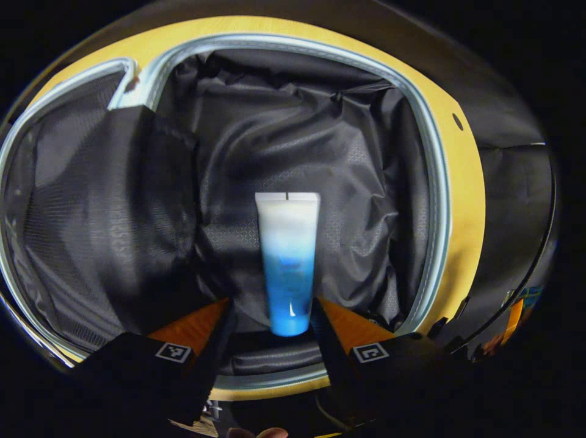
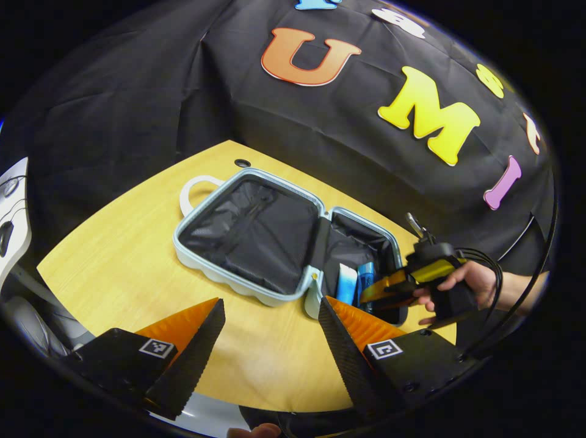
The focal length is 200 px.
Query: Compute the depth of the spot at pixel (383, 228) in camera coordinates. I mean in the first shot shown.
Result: Depth: 179 mm.
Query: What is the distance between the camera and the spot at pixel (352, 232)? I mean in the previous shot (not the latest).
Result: 175 mm, roughly.
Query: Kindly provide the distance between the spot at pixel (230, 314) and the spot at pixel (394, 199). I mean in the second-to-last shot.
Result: It's about 183 mm.
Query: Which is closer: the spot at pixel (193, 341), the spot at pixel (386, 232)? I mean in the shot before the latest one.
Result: The nearer one is the spot at pixel (193, 341).
